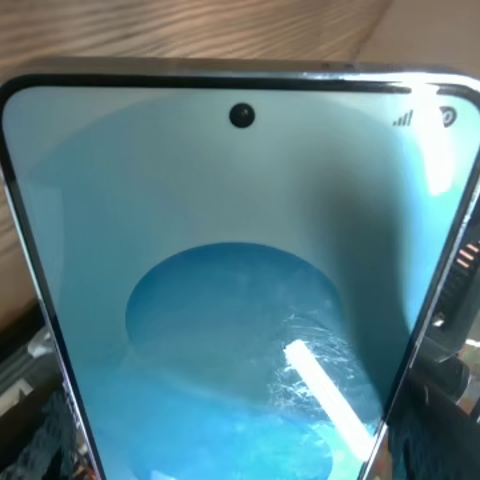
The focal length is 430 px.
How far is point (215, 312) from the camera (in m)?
0.077
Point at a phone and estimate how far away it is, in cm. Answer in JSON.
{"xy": [242, 194], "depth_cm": 6.6}
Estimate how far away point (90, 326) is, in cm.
7.9
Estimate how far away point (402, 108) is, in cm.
6.0
